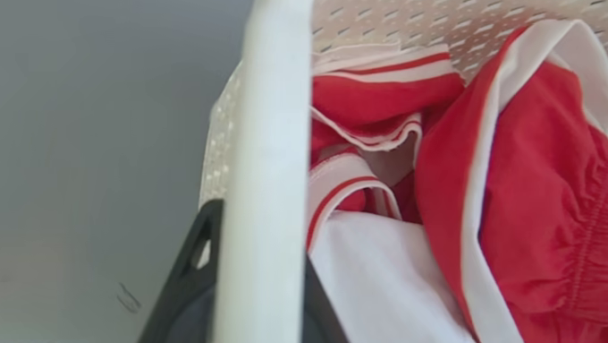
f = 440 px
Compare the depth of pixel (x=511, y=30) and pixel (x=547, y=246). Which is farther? pixel (x=511, y=30)
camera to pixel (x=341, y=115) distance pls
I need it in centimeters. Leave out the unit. 18.3
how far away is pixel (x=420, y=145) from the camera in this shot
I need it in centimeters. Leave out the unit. 18.2
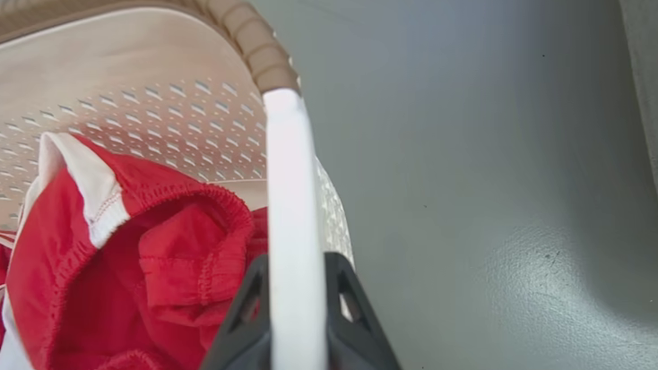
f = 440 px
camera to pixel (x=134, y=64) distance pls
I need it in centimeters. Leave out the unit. 16.5
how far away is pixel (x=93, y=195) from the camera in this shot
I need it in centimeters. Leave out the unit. 19.3
